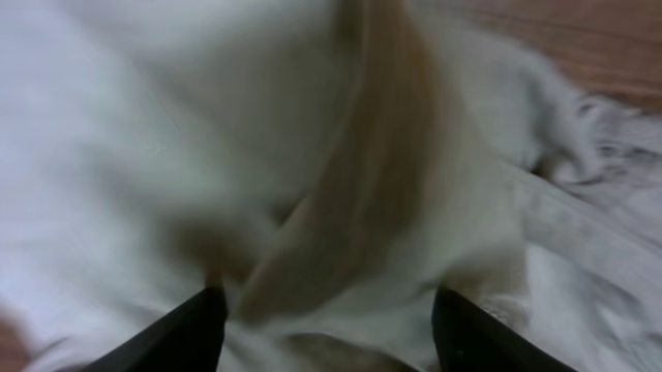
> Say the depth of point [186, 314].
2.9 in
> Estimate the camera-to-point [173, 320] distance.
2.8 in
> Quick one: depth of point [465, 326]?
2.9 in
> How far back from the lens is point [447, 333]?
3.4 in
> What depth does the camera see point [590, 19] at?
5.4 in
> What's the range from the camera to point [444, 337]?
3.4 in
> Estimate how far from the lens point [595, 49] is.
5.5 in
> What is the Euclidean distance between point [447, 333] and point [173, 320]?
2.6 in
